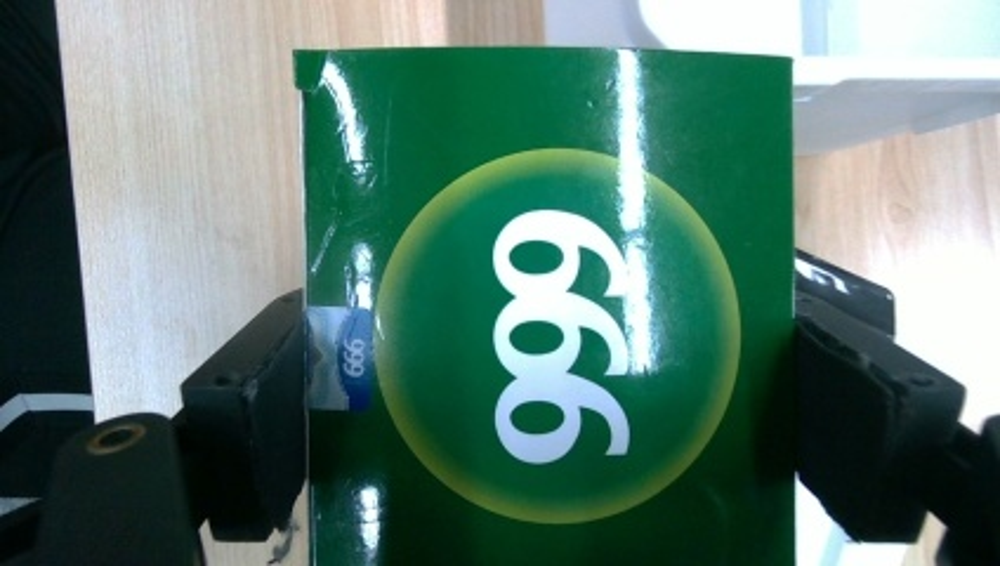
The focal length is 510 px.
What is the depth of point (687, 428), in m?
0.080
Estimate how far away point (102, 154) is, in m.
0.224
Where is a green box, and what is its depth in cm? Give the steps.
Location: (550, 185)
Endpoints: (307, 308), (790, 305)
Apparent span = √((790 − 307)² + (308 − 305)²) = 483 px
Physical span ≈ 7.5 cm
Distance from the camera = focal length × physical span / apparent span = 510 × 7.5 / 483 = 7.9 cm
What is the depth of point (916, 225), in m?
0.281
